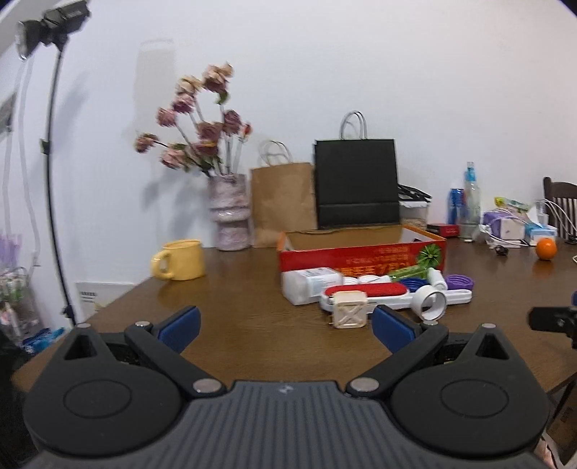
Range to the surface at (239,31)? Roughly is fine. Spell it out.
eighty centimetres
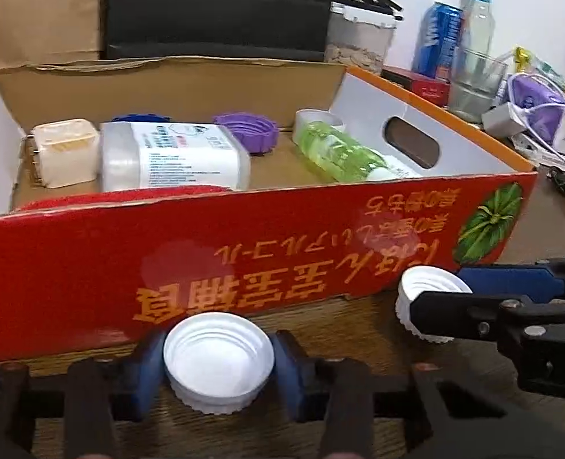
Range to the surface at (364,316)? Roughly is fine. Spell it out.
twenty-one centimetres
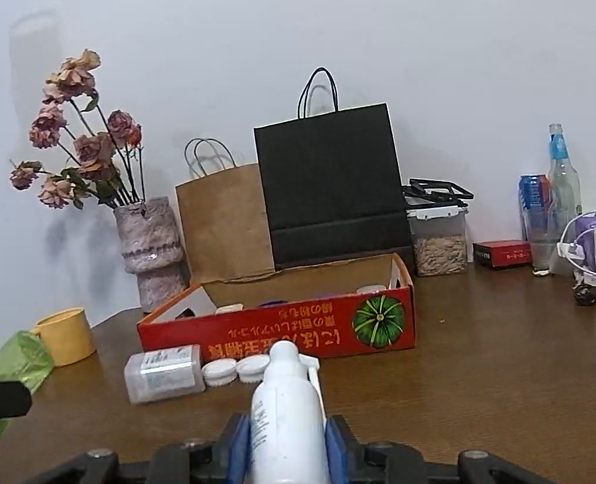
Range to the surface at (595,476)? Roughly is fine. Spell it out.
nineteen centimetres
